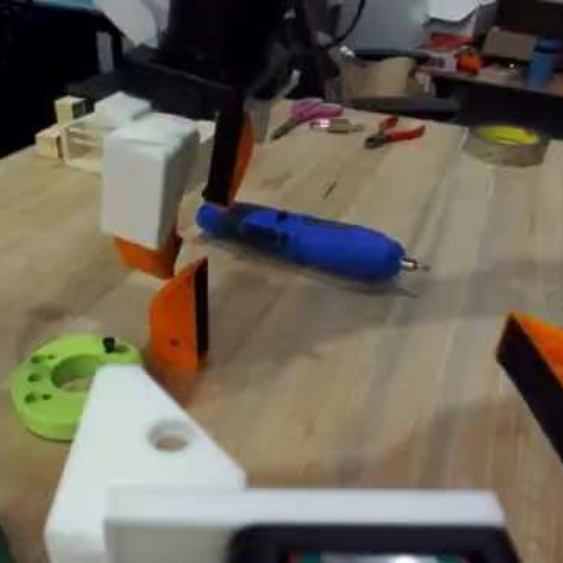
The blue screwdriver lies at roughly 0.508 m from the camera.
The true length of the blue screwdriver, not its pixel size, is 0.221 m.
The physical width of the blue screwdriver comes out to 0.043 m.
